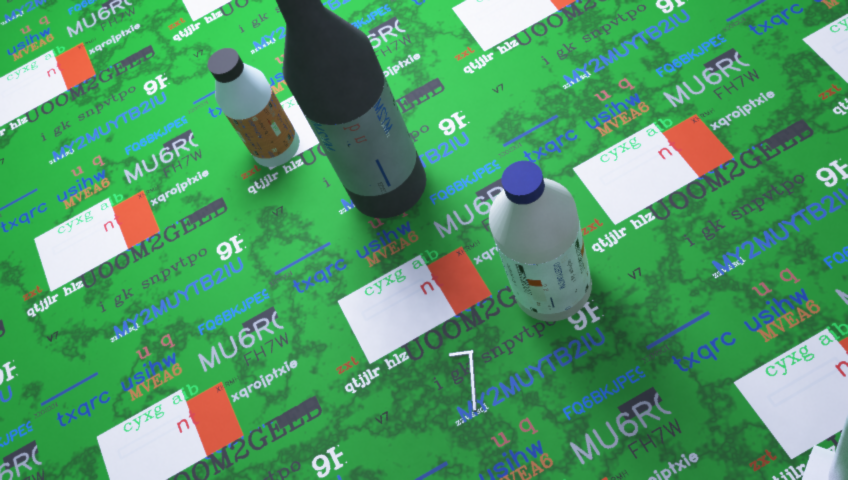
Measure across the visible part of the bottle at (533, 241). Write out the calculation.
Physical size ≈ 6.6 cm
Edges: (499, 254), (580, 226)
Size in the image = √((580 − 499)² + (254 − 226)²) = 86 px
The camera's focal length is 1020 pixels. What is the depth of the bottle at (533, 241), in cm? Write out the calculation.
Depth = focal length × physical size ÷ size in the image = 1020 × 6.6 ÷ 86 = 78.3 cm
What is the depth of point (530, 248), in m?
0.767
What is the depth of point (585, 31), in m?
1.018
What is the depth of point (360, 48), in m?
0.806
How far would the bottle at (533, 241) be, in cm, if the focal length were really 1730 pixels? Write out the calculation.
Depth = focal length × physical size ÷ size in the image = 1730 × 6.6 ÷ 86 = 132.8 cm
